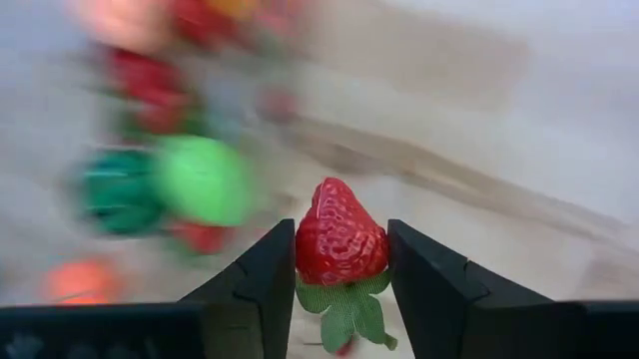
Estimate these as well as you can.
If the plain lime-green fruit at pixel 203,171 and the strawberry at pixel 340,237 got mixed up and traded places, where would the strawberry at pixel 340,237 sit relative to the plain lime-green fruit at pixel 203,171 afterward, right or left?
left
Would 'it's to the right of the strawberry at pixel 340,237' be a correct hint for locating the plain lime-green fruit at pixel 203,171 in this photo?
no
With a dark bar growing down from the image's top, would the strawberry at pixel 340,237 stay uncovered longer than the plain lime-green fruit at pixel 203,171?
yes
